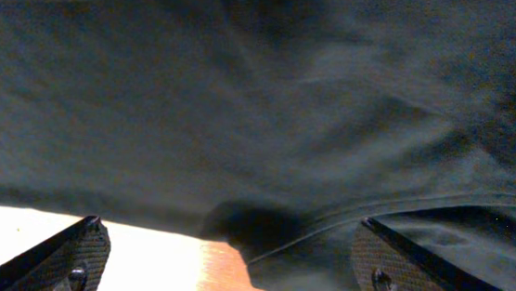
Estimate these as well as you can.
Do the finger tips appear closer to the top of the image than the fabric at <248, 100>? No.
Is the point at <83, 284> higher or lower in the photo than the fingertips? Lower.
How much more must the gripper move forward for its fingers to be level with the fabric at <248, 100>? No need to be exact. ~8 centimeters.
